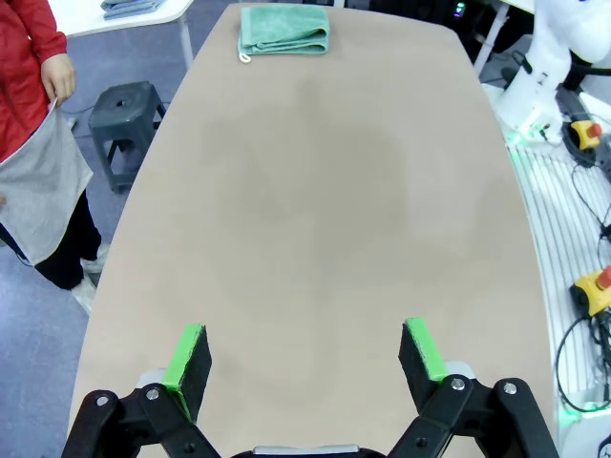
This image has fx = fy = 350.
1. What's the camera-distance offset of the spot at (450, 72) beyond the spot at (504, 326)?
256 mm
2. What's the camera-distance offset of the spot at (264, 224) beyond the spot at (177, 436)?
360 mm
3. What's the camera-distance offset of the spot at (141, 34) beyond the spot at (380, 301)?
1800 mm
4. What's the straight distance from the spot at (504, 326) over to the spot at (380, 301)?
173 mm
